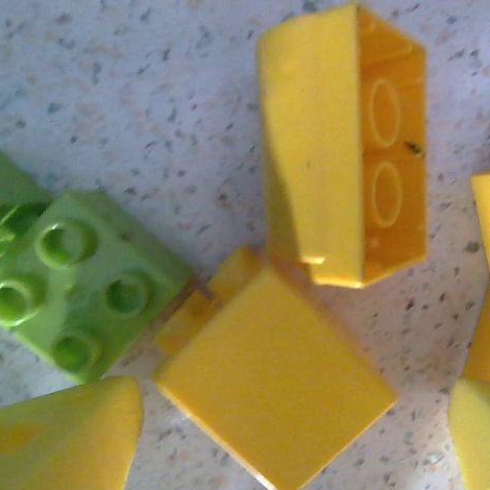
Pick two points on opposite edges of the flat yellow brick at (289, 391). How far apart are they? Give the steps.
Real span ≈ 4.5 cm
Endpoints: (191, 297), (347, 446)
Apparent span = sqrt((347 - 191)^2 + (446 - 297)^2) = 216 px
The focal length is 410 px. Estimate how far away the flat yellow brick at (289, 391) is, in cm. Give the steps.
Distance = focal length * real span / apparent span = 410 * 4.5 / 216 = 8.5 cm
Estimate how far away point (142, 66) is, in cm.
9.8
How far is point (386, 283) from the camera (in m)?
0.110
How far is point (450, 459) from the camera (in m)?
0.118
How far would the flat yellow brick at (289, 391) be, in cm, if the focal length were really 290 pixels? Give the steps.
Distance = focal length * real span / apparent span = 290 * 4.5 / 216 = 6.0 cm
